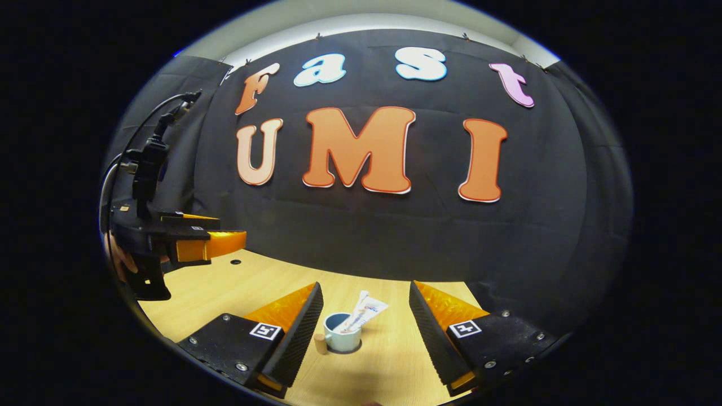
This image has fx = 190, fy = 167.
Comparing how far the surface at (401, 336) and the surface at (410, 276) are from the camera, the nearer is the surface at (401, 336).
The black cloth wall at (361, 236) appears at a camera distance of 558 millimetres.
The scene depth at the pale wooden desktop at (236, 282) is 447 millimetres.
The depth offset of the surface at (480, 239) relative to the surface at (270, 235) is -145 millimetres.
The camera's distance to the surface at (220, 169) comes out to 600 millimetres.
